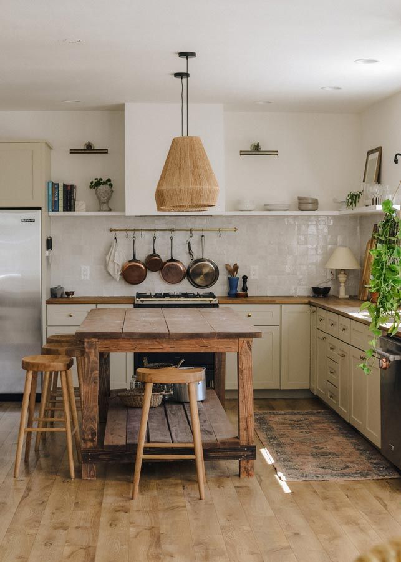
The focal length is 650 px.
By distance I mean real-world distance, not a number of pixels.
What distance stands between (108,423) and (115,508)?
0.85 metres

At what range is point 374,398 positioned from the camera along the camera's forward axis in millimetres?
4398

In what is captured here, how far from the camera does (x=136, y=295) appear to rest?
20.4 feet

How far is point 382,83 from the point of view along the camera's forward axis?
5.31 m

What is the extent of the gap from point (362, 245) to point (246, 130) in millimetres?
1667

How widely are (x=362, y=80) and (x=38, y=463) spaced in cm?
380

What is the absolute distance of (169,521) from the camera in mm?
3328

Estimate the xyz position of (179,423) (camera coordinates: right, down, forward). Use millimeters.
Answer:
(-139, 933, 4254)

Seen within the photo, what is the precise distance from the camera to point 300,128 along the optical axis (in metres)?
6.62

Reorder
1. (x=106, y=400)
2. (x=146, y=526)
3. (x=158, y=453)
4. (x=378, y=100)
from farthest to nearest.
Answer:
(x=378, y=100)
(x=106, y=400)
(x=158, y=453)
(x=146, y=526)

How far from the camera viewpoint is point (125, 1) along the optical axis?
3.50 m

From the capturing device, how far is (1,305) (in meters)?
5.97

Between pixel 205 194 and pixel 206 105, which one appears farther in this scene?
pixel 206 105

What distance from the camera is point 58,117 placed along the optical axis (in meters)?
6.46

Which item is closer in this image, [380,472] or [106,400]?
[380,472]

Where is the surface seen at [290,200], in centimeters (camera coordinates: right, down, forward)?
(92, -82, 661)

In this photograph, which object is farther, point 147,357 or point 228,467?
point 147,357

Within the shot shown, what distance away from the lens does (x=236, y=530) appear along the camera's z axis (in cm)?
322

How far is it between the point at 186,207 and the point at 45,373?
58.5 inches

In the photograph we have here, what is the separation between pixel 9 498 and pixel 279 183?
4165 mm

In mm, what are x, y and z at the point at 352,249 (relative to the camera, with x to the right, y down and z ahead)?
(1576, -326, 6699)

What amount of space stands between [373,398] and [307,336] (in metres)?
1.74

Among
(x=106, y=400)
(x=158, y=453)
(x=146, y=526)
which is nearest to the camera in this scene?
(x=146, y=526)
